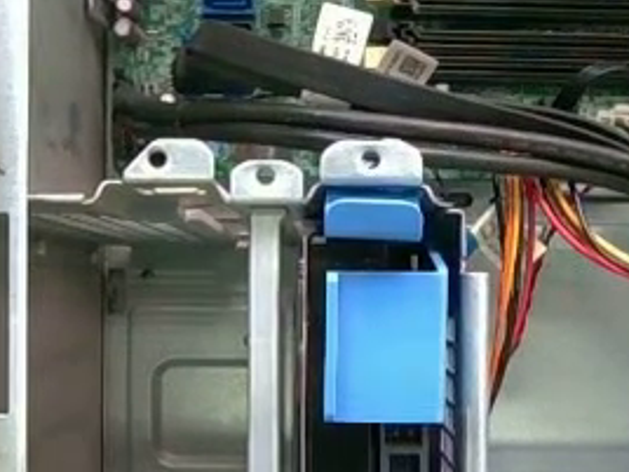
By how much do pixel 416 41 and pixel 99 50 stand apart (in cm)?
9.9

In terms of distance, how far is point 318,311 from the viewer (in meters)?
0.16

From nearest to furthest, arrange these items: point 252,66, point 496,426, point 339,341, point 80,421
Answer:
point 339,341 → point 252,66 → point 80,421 → point 496,426

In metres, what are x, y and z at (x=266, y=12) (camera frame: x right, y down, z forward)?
(-0.015, -0.071, 0.303)

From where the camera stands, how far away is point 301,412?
0.535 ft

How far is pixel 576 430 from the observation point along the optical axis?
1.015 ft

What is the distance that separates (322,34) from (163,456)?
15.2 centimetres

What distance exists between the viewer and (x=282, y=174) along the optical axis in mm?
159

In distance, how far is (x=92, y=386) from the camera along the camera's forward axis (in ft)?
0.96

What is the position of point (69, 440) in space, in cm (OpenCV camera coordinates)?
(-6.9, 5.8, 26.2)

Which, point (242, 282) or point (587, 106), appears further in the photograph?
point (242, 282)

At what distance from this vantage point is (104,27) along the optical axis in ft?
0.98

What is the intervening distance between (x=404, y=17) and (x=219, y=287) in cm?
10.6

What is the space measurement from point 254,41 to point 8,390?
124mm

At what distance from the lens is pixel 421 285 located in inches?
6.20

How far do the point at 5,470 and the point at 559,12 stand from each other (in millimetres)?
223

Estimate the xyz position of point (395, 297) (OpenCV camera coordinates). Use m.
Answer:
(0.014, 0.010, 0.157)

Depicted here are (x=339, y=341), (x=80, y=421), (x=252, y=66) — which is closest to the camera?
(x=339, y=341)

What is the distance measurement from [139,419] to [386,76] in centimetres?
14.7

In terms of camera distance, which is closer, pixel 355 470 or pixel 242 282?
pixel 355 470

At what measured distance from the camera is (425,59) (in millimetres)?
241

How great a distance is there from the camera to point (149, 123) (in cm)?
27.5

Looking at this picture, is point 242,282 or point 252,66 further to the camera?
point 242,282
